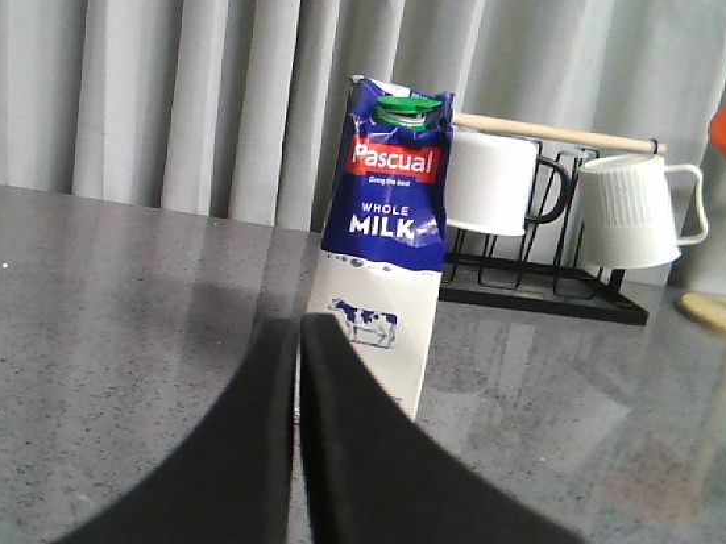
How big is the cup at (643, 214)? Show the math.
Physical span ≈ 10.5 cm
Edges: (641, 156), (646, 267)
Apparent span = √((646 − 641)² + (267 − 156)²) = 111 px
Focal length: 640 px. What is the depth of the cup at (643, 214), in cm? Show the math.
Depth = focal length × physical span / apparent span = 640 × 10.5 / 111 = 60.5 cm
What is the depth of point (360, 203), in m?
0.343
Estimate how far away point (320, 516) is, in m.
0.072
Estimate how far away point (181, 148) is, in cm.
76.6
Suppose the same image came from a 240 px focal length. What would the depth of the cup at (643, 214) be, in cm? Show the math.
Depth = focal length × physical span / apparent span = 240 × 10.5 / 111 = 22.7 cm
